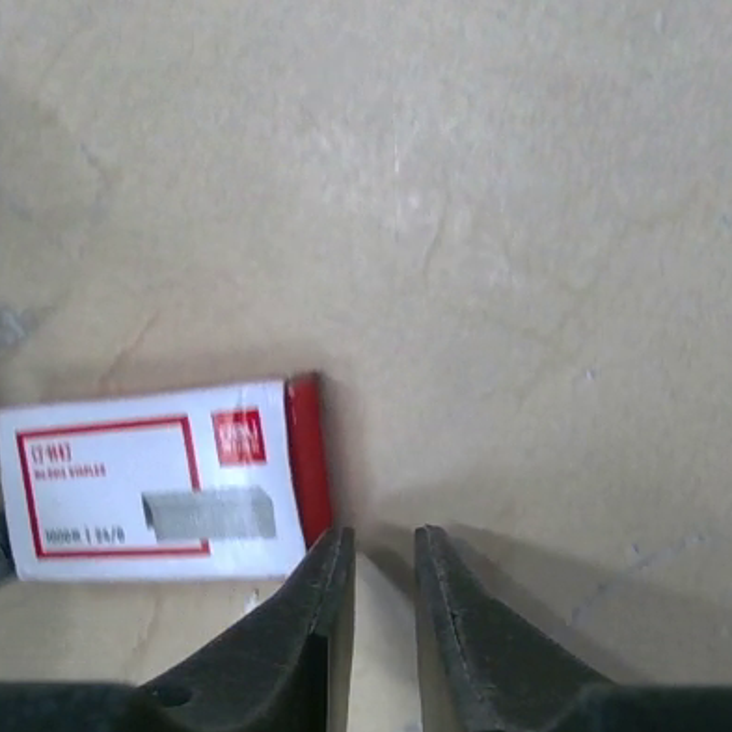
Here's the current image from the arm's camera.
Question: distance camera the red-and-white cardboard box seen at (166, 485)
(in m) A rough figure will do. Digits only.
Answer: 0.15

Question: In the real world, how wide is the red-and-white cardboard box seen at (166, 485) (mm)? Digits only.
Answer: 36

